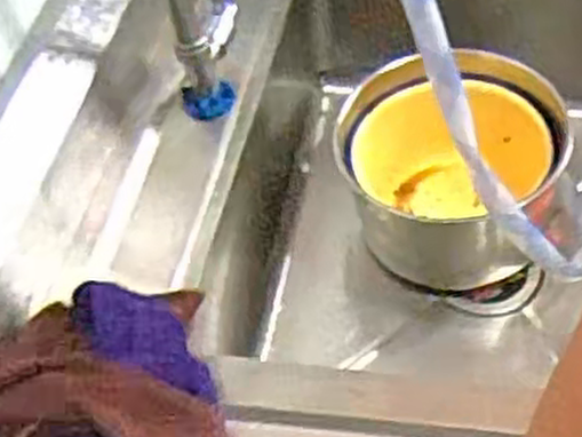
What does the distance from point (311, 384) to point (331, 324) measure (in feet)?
0.81

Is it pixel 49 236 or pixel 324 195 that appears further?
pixel 324 195

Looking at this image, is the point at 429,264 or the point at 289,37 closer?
the point at 429,264

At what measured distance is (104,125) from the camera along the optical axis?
30.00 inches

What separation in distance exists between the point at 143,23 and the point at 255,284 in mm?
266

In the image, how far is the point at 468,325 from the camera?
0.85 metres

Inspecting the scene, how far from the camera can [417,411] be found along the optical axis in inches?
23.47

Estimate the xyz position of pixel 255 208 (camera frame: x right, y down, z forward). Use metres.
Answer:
(-0.033, -0.010, 0.925)

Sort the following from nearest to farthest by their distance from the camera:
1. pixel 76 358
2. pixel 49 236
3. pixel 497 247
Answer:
1. pixel 76 358
2. pixel 49 236
3. pixel 497 247

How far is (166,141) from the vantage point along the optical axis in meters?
0.76

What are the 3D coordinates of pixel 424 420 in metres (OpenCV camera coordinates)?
(0.086, 0.130, 0.592)

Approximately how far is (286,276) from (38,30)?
0.33 meters

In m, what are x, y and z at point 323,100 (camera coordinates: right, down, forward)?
(0.036, -0.131, 1.018)

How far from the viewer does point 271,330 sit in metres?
0.85

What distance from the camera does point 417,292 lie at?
2.832 feet

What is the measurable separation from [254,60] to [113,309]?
263mm

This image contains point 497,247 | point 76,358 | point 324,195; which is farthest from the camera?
point 324,195

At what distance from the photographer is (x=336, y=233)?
3.018 ft

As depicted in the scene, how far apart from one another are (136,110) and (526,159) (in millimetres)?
394

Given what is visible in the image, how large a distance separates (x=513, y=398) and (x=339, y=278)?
1.036 ft

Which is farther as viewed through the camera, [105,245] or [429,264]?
[429,264]

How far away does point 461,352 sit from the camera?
0.84 m

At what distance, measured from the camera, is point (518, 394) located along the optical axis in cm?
59.7
